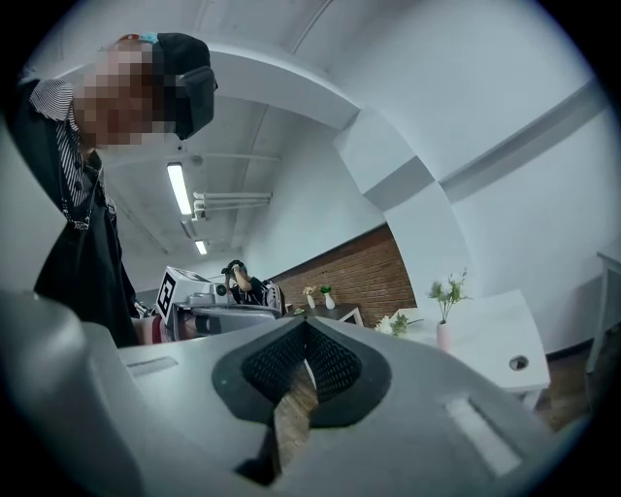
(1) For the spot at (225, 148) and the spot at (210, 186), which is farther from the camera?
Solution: The spot at (210, 186).
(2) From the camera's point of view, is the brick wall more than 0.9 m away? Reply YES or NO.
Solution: YES.
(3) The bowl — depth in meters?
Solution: Bowl not found.
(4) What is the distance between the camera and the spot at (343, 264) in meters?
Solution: About 1.7 m.
